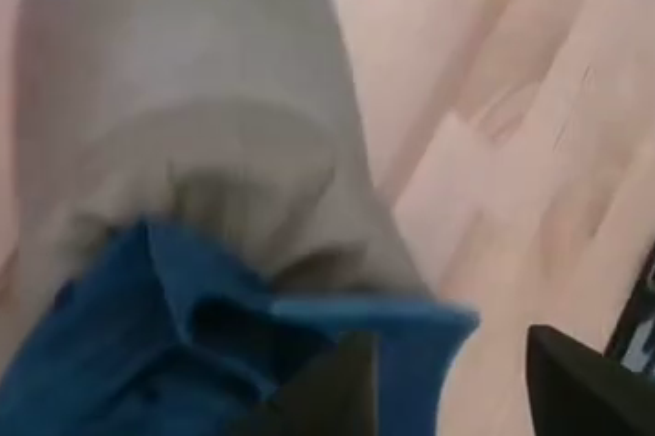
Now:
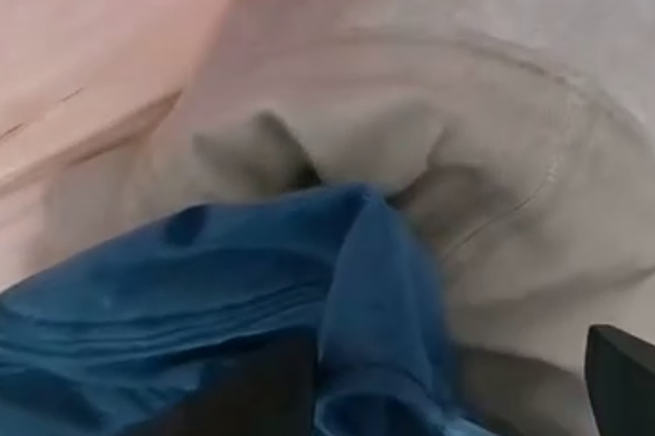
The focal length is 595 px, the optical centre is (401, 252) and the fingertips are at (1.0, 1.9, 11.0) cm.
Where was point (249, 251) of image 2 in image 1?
[107, 293]
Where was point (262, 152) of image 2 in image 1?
[83, 234]
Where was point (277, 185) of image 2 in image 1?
[100, 246]
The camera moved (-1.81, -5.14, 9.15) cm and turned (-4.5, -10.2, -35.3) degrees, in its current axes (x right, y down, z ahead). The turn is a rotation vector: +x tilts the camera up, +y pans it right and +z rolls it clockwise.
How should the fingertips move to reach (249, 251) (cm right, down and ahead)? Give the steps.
Match in image 1: (107, 293)
Lens distortion: small
Without the rotation = (107, 293) rotated by (4.5, 10.2, 35.3) degrees = (263, 111)
Disparity in y = 111 - 251 = -140 px
Pixels from centre = 111 - 252 = -141 px
Depth = (focal length × move down - pixels from centre × move ahead) / disparity = (595 × (-5.14) - (-141) × 9.15) / (-140) = (-3058.3 - (-1290.15)) / (-140) = -1768.15 / (-140) = 12.6 cm
Right of the camera = (x - centre x) × depth / focal length = (249 - 401) × 12.6 / 595 = -3.2 cm
Down from the camera = (y - centre y) × depth / focal length = (251 - 252) × 12.6 / 595 = 0.0 cm
From the fingertips = (right, down, depth) - fingertips = (-3.2, 0.0, 12.6) - (1.0, 1.9, 11.0) = (-4.2, -1.9, 1.6) cm
Is that point where the fingertips would close? no
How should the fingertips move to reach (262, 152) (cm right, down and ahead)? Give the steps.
Match in image 1: (83, 234)
Lens distortion: small
Without the rotation = (83, 234) rotated by (4.5, 10.2, 35.3) degrees = (276, 51)
Disparity in y = 51 - 152 = -101 px
Pixels from centre = 51 - 252 = -201 px
Depth = (focal length × move down - pixels from centre × move ahead) / disparity = (595 × (-5.14) - (-201) × 9.15) / (-101) = (-3058.3 - (-1839.15)) / (-101) = -1219.15 / (-101) = 12.1 cm
Right of the camera = (x - centre x) × depth / focal length = (262 - 401) × 12.1 / 595 = -2.8 cm
Down from the camera = (y - centre y) × depth / focal length = (152 - 252) × 12.1 / 595 = -2.0 cm
From the fingertips = (right, down, depth) - fingertips = (-2.8, -2.0, 12.1) - (1.0, 1.9, 11.0) = (-3.8, -3.9, 1.1) cm
Is that point where the fingertips would close? no
